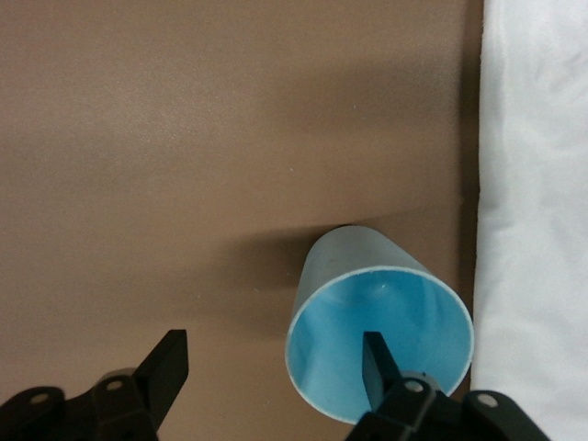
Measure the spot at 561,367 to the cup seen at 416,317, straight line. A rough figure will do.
Roughly 0.13m in a straight line.
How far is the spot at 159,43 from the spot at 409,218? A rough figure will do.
Around 0.17m, point to point.
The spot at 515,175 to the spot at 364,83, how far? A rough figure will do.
Somewhere around 0.10m.
